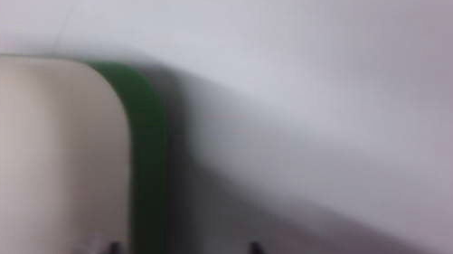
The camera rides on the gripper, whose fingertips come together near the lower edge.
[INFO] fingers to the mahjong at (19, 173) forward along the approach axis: 1.1 cm.
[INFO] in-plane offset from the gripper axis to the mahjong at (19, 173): Left by 4.0 cm and up by 1.3 cm.
